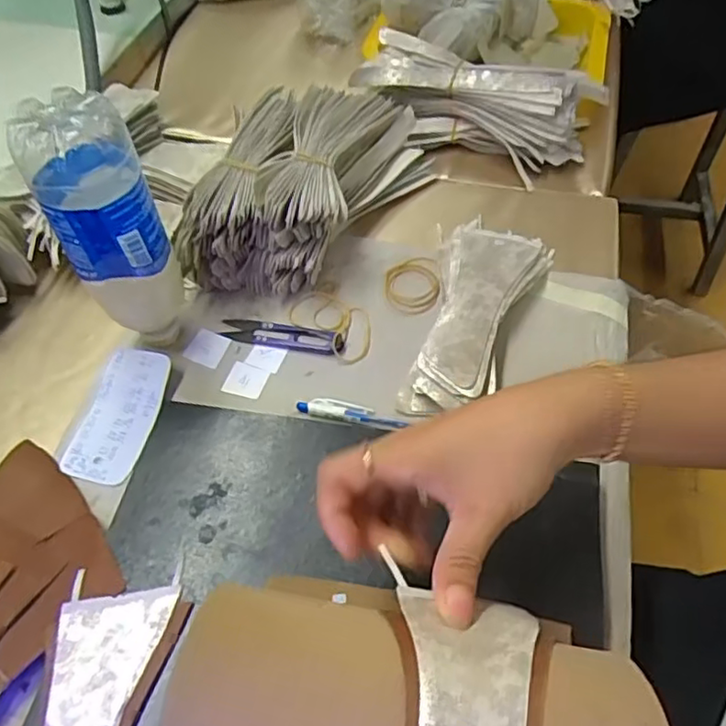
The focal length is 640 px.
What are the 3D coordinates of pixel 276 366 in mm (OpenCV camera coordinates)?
(-67, 3, 496)

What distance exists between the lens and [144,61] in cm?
72.4

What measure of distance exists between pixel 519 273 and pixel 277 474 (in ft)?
0.813

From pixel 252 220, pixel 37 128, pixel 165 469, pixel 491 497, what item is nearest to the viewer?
pixel 491 497

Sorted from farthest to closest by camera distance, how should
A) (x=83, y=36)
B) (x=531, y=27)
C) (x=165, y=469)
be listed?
(x=531, y=27) → (x=83, y=36) → (x=165, y=469)

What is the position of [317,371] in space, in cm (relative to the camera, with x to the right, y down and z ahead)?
(-3.6, 0.6, 49.5)

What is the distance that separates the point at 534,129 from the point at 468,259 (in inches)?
7.49

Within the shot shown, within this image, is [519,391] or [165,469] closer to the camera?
[519,391]

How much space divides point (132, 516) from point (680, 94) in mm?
1066

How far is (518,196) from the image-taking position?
0.612 m

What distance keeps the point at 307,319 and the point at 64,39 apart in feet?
1.570

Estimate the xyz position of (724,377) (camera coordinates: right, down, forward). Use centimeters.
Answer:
(18.4, 0.7, 32.5)

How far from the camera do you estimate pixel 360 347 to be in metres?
0.505

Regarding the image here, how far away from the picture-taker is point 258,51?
79.2 centimetres

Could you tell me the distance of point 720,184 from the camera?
207.3cm

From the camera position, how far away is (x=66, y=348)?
510 mm

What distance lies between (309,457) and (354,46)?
0.523 meters

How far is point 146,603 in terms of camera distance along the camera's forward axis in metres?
0.374

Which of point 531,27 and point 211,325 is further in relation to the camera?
point 531,27

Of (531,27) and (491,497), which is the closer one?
(491,497)

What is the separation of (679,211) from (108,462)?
1.427 meters

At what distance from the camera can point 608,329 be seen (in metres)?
0.514

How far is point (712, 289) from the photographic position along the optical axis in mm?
1479
